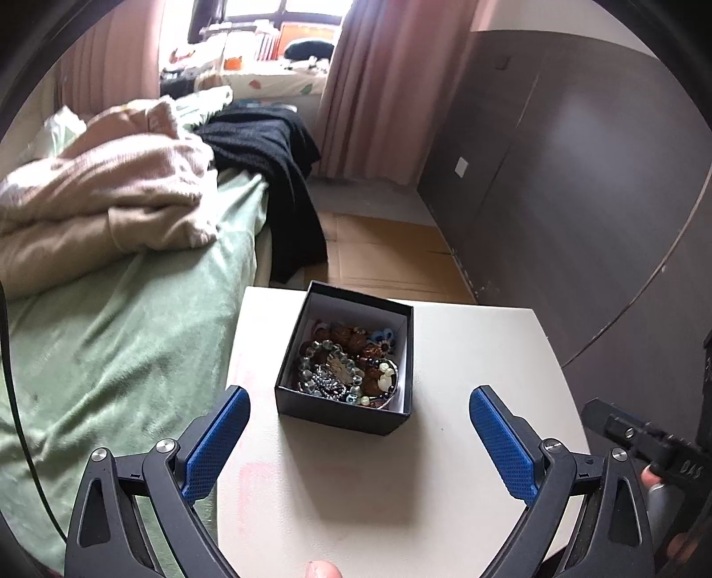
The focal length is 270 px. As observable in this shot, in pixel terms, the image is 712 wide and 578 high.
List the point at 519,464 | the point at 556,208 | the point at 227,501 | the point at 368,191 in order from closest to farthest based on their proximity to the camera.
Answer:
the point at 519,464 → the point at 227,501 → the point at 556,208 → the point at 368,191

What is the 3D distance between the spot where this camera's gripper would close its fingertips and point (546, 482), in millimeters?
97

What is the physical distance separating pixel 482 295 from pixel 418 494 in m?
0.965

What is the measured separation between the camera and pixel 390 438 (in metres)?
0.232

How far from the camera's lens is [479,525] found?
0.590 ft

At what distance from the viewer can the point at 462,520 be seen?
183 mm

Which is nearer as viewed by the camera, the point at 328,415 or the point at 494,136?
the point at 328,415

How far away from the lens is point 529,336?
35.4 centimetres

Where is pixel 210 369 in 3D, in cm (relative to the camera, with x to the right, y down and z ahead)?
(-14.8, 6.0, 24.1)

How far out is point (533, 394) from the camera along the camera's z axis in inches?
11.39

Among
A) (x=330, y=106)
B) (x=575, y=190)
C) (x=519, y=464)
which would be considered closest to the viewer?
(x=519, y=464)

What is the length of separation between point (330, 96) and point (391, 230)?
78.3 cm

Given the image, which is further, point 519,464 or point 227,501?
point 227,501

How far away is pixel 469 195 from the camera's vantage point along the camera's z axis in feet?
3.601

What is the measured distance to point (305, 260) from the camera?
936 millimetres

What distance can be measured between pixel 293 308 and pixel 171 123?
0.479m

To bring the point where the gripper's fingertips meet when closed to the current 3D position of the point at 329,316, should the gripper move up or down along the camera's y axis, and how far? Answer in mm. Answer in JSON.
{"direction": "up", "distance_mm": 27}

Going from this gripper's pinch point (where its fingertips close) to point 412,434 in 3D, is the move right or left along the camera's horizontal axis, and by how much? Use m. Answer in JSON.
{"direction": "right", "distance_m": 0.052}

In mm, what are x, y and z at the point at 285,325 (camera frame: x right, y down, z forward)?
(-78, 17, 287)

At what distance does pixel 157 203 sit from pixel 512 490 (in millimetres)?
453

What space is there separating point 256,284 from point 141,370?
1.202 ft

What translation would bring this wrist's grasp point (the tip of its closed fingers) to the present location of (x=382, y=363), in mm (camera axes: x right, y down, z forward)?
(21, 13, 108)

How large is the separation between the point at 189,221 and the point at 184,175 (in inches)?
4.20

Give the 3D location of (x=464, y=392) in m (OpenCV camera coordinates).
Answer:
(0.118, 0.093, 0.279)

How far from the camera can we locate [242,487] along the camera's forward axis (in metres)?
0.173

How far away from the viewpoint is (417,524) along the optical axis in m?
0.179

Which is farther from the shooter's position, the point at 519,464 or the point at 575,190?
the point at 575,190
